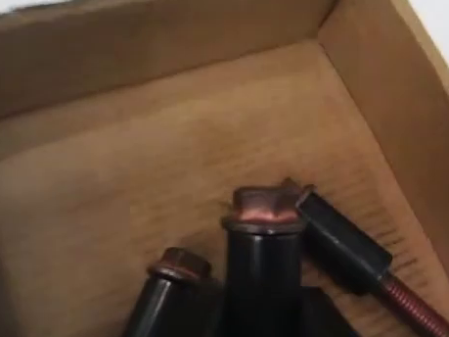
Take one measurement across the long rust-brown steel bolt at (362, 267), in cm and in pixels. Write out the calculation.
Real span ≈ 1.6 cm
Edge pixels: (347, 286), (381, 247)
Span in the image = √((381 − 347)² + (286 − 247)²) = 52 px
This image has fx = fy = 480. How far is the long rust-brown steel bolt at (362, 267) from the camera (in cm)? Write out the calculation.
Depth = focal length × real span / span in the image = 480 × 1.6 / 52 = 14.8 cm
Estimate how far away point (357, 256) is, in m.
0.148
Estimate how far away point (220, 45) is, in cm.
17.0
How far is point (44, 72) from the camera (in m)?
0.146
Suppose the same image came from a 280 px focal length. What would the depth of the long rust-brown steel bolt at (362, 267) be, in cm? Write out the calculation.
Depth = focal length × real span / span in the image = 280 × 1.6 / 52 = 8.6 cm
